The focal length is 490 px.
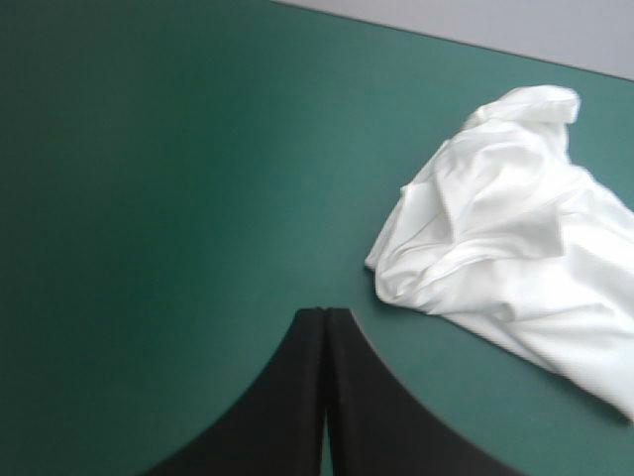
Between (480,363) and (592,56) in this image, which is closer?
(480,363)

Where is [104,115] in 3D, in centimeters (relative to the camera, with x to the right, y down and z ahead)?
(-20.4, -9.6, 47.6)

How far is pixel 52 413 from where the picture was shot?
0.377 metres

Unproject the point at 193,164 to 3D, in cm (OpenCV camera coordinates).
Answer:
(-11.4, -4.7, 45.6)

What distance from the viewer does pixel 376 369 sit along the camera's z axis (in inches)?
3.50

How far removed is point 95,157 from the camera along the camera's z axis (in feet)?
1.508

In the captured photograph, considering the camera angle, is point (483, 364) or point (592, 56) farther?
point (592, 56)

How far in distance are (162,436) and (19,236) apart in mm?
215

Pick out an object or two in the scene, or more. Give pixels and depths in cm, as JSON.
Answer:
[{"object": "T-shirt", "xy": [504, 259], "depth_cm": 41.2}]

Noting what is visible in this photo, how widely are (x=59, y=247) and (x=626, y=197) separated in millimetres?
502

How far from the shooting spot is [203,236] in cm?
43.0

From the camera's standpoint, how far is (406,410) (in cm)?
7.6

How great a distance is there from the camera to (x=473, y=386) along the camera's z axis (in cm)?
38.3

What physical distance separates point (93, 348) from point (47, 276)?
7.7 cm

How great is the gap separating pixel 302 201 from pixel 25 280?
0.801 ft

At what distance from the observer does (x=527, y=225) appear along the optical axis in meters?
0.407

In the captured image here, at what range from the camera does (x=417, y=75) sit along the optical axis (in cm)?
49.4
